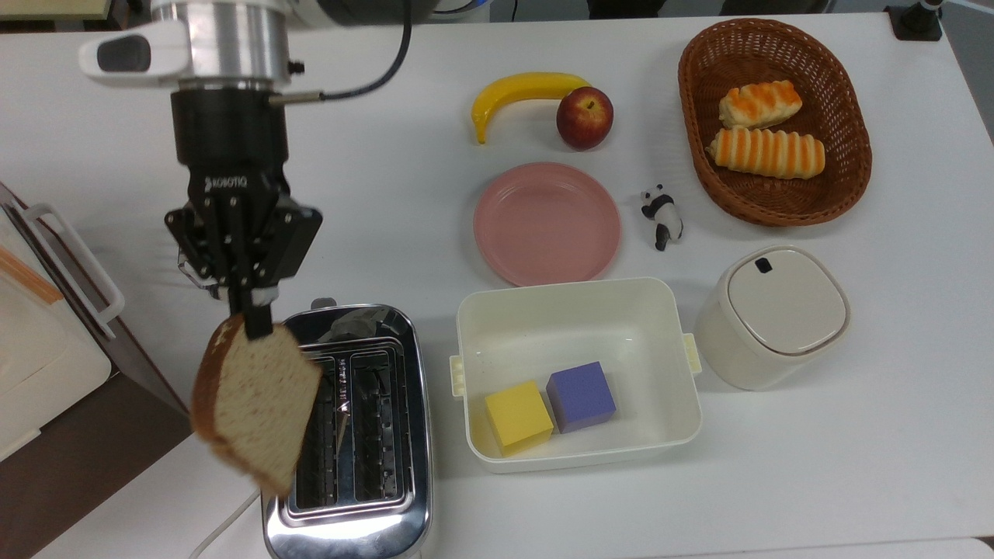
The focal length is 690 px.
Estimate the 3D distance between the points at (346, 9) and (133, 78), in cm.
15.8
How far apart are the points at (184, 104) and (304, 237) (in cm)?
11.6
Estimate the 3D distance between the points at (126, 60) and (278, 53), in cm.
9.3
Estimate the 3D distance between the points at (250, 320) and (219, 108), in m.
0.149
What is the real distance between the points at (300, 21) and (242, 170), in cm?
14.6
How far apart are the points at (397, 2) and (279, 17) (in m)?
0.086
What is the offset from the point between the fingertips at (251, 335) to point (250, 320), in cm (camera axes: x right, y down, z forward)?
0.5, -1.2, -1.5
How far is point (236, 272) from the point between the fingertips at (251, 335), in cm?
4.8
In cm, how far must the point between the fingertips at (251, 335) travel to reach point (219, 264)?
5.8
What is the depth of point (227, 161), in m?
0.461
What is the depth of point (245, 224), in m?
0.482
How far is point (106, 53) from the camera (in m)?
0.433
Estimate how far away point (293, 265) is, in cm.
49.6
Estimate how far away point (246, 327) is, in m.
0.500
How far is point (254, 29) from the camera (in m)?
0.453
